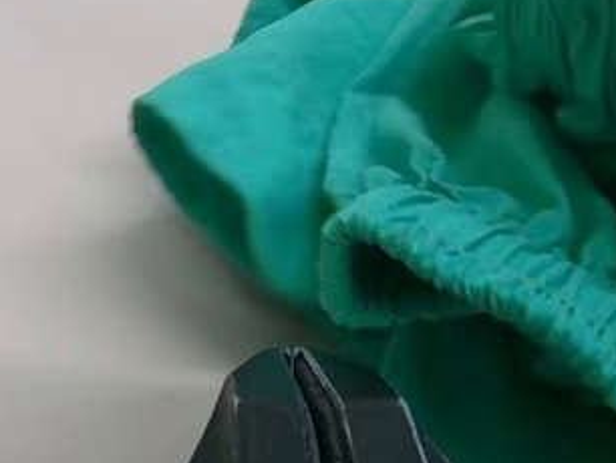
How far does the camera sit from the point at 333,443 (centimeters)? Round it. about 7 centimeters
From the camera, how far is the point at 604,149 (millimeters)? about 117 millimeters
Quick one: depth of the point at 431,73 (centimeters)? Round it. about 13 centimeters
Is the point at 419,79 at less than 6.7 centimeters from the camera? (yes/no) no
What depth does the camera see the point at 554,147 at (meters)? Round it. about 0.12 meters
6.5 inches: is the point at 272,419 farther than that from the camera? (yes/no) no
